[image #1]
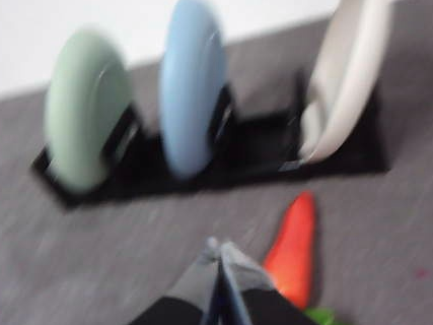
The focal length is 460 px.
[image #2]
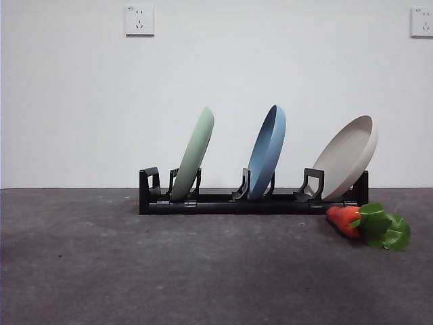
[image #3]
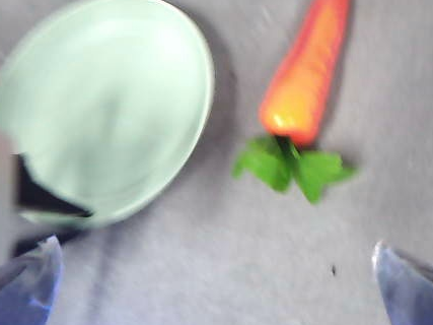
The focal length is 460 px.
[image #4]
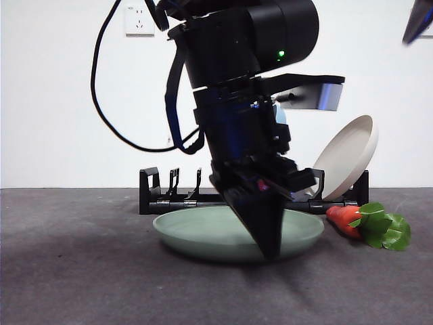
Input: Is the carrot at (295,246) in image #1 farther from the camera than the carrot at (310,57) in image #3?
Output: Yes
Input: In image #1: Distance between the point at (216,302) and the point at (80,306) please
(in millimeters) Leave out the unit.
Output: 386
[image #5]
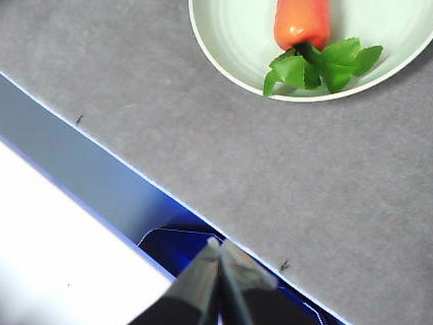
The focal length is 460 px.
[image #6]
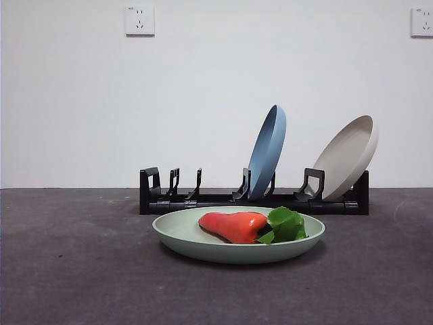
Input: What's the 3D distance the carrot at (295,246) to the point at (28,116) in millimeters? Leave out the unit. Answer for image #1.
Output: 680
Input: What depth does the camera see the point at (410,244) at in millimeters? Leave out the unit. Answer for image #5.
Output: 307
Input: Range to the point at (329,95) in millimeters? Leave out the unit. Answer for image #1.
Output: 487
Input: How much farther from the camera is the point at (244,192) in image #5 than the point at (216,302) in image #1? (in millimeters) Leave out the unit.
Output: 236
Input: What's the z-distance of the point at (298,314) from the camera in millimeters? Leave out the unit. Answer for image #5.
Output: 90
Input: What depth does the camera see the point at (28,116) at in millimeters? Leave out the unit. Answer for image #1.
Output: 885
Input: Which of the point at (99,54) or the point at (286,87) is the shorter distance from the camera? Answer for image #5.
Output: point at (286,87)
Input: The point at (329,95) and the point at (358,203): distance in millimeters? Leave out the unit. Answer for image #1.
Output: 125
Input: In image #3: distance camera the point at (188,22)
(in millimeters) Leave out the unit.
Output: 362
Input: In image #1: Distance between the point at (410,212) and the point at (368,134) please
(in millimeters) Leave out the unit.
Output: 83
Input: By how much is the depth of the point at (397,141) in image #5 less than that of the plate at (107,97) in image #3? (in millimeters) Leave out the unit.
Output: 63
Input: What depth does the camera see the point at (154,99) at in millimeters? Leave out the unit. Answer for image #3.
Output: 371
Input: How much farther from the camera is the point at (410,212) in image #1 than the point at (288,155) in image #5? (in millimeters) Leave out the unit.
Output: 56
